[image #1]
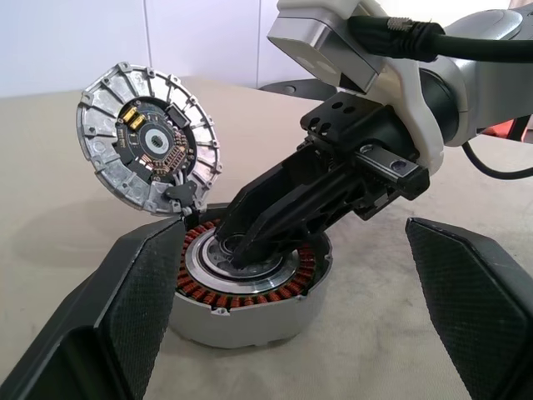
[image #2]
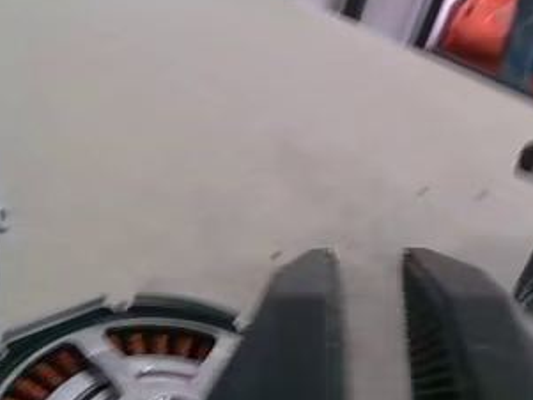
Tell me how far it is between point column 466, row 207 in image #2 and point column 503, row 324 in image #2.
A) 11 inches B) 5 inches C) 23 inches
A
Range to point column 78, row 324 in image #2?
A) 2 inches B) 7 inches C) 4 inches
B
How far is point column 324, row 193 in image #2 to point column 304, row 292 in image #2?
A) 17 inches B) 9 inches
B
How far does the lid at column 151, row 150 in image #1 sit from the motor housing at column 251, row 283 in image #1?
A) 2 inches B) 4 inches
B
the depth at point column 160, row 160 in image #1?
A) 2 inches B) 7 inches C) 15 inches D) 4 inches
B
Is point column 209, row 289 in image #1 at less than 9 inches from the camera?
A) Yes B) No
A
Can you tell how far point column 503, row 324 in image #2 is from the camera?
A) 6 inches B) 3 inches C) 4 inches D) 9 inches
B
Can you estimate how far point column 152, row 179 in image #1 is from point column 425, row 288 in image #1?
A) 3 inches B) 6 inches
B
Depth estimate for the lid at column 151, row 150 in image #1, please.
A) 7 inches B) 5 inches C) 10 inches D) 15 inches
A
